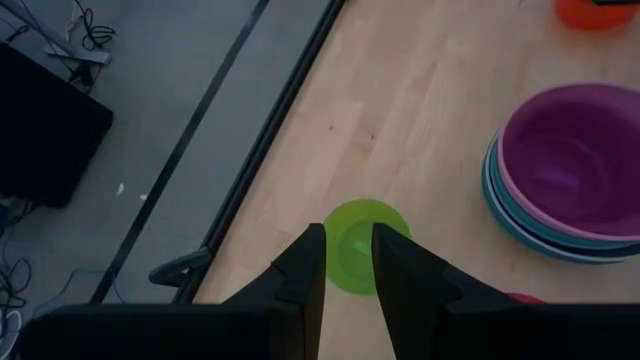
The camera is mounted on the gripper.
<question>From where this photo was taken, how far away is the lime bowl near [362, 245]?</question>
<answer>About 44.3 centimetres.</answer>
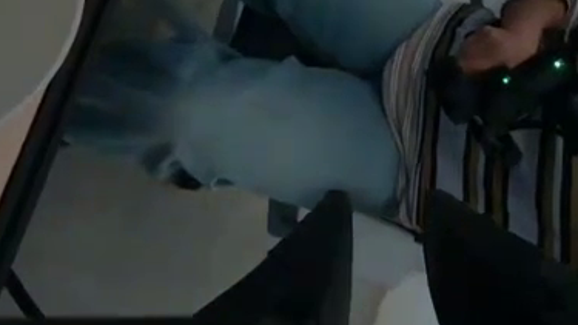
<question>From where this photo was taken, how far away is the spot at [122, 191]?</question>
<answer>About 107.3 centimetres.</answer>
